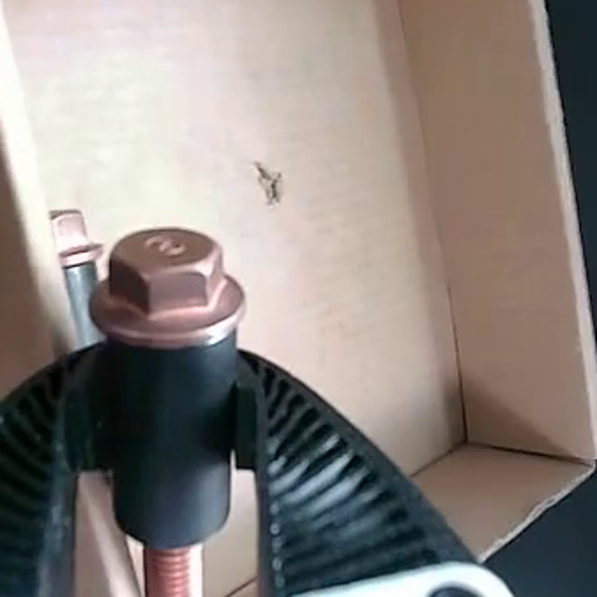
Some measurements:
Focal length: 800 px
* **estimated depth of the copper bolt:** 10.9 cm
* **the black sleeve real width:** 2.1 cm
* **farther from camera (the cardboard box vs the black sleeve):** the cardboard box
